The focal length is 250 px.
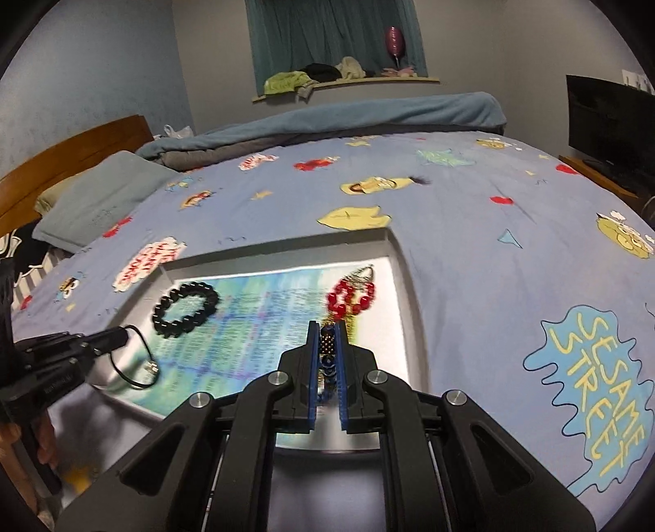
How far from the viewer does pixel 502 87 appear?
136.8cm

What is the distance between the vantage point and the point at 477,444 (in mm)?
46

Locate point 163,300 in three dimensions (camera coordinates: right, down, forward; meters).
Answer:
(-0.192, 0.039, 0.255)

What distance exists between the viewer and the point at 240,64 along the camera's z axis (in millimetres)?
1584

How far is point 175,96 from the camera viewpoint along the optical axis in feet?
5.14

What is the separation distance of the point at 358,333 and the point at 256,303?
107 millimetres

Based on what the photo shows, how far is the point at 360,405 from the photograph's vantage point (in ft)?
0.21

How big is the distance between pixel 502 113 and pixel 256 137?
108.6cm

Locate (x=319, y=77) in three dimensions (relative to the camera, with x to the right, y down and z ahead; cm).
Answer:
(-4.2, -165.4, 172.5)

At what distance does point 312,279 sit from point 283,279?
1.30 inches

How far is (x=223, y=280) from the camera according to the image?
0.28m

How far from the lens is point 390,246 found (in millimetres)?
232

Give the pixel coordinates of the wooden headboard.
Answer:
(61,160)

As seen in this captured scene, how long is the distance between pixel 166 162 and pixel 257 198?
3.131 feet

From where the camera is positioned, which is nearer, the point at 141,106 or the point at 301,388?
the point at 301,388

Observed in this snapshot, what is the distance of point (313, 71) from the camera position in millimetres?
1743

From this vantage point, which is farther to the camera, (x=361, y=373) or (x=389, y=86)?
(x=389, y=86)

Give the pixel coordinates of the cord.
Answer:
(138, 360)
